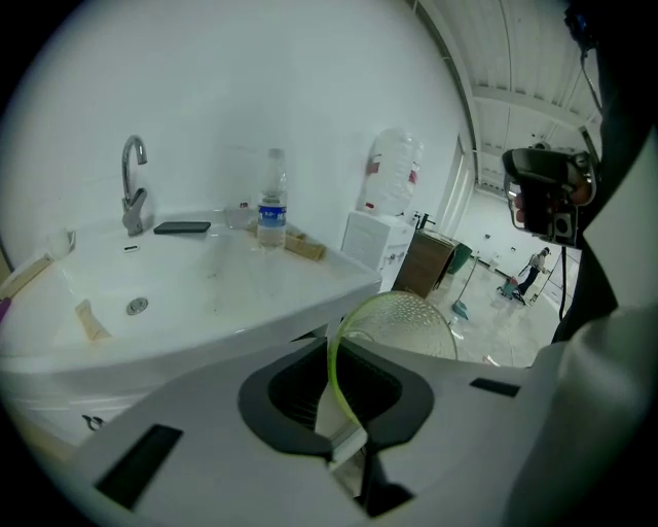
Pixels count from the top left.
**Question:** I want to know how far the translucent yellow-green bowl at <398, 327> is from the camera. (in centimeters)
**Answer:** It's about 12.7 centimeters away.

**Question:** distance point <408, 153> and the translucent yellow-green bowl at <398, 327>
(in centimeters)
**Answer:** Around 83.7 centimeters.

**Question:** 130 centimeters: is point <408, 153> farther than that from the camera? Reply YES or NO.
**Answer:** NO.

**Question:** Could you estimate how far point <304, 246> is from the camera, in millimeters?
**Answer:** Looks like 378 millimeters.

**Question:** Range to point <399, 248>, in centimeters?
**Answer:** The camera is 83.4 centimeters from point <399, 248>.

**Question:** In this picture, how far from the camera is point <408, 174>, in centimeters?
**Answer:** Depth: 66.5 centimeters.

